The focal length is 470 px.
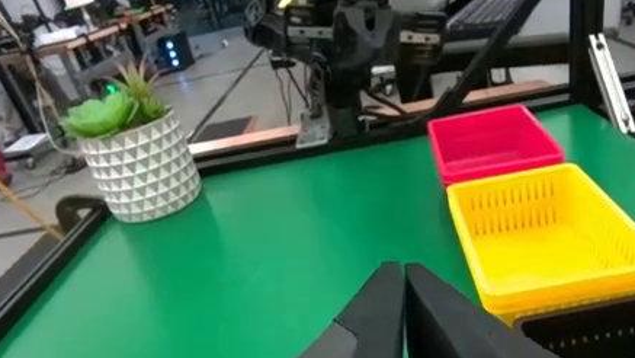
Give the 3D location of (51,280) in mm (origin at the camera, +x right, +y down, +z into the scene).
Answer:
(-317, 122, 584)

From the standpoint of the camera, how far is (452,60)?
37.15 inches

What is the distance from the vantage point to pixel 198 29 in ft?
17.37

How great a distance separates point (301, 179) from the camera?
677 mm

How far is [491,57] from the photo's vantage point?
68.2 cm

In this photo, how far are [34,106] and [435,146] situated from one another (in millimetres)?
4281

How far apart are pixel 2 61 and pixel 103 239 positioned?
3.88 metres

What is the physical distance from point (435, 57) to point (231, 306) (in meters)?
0.36

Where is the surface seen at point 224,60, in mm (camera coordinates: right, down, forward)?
(-1004, -1290, 5357)

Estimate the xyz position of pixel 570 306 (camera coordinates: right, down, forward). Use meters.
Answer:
(0.151, 0.076, 0.263)

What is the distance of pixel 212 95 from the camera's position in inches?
175.26

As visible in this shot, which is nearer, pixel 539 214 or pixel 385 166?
pixel 539 214

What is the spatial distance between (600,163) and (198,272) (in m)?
0.47

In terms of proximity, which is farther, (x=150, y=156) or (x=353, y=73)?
(x=353, y=73)

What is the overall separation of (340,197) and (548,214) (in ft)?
0.86

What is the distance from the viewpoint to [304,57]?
1.856 ft

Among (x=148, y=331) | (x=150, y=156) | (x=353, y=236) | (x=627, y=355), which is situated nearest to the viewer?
(x=627, y=355)

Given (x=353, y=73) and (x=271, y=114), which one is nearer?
(x=353, y=73)

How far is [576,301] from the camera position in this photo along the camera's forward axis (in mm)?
278

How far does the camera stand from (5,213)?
3454 millimetres

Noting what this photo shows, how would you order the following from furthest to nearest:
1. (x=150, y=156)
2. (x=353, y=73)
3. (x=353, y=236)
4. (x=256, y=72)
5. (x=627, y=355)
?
(x=256, y=72) → (x=353, y=73) → (x=150, y=156) → (x=353, y=236) → (x=627, y=355)

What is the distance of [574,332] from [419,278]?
0.23 metres

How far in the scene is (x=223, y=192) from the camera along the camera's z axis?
27.76 inches
